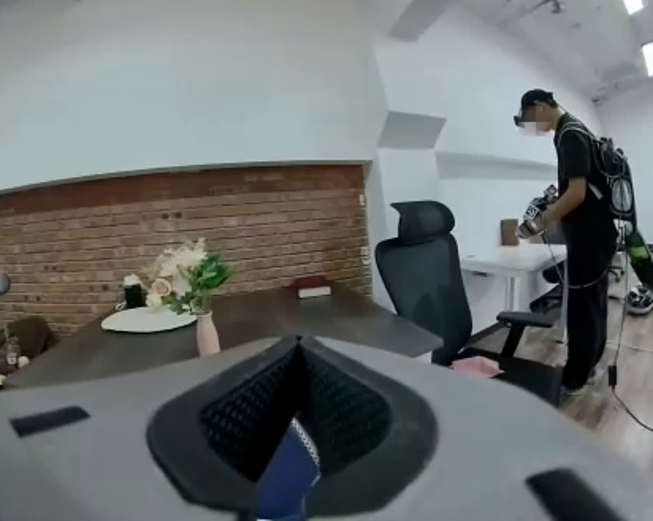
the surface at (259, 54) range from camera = 3 ft.
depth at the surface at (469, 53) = 5 ft.
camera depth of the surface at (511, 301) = 6 ft.
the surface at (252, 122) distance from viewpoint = 3 ft.
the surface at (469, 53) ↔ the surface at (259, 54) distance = 6 ft.
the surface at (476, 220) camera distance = 6 ft.
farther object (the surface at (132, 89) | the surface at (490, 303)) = The surface at (490, 303).
